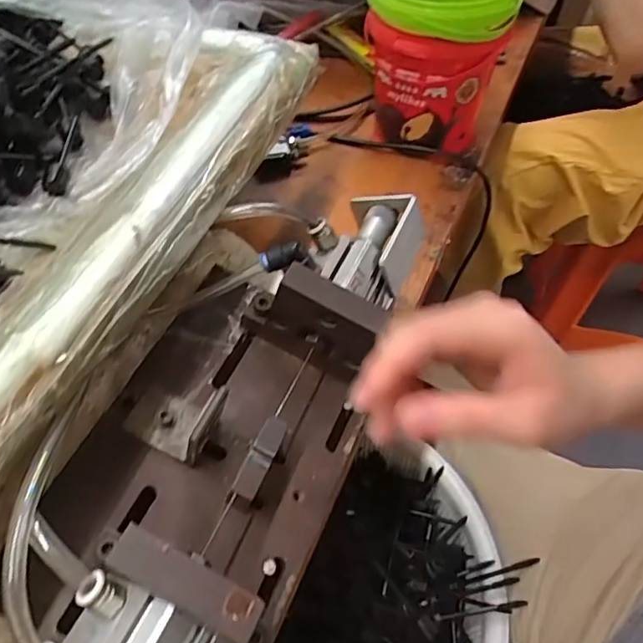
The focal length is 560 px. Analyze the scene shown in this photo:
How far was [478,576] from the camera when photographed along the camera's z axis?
0.50m

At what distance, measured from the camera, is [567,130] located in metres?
0.77

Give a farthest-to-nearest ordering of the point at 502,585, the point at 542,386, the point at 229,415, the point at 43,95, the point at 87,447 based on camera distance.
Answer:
the point at 502,585, the point at 43,95, the point at 229,415, the point at 87,447, the point at 542,386

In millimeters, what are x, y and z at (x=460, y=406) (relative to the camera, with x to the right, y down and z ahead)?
(61, 37, 248)

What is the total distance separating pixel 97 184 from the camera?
0.35 metres

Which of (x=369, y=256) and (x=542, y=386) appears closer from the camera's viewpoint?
(x=542, y=386)

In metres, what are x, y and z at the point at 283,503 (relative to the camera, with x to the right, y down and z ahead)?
(-0.023, 0.111, 0.341)

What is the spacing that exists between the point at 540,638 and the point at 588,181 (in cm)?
54.6

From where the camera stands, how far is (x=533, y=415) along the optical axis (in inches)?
9.92

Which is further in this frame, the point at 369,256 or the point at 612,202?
the point at 612,202

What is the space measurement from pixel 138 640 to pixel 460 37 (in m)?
0.49

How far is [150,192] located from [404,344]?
179mm

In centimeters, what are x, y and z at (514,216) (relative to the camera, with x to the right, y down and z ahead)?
(26.5, -14.4, 78.2)

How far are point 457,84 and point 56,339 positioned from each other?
43.0 centimetres

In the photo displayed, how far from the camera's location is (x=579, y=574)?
1.535 ft

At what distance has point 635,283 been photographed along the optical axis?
1485mm

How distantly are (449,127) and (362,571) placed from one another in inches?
16.83

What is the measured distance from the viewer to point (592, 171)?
735 mm

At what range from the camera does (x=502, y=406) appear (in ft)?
0.82

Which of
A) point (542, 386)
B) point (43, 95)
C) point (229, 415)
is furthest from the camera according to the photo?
point (43, 95)

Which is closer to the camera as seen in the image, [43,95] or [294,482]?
[294,482]

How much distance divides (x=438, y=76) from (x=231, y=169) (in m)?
0.26

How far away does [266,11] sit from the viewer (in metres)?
0.77
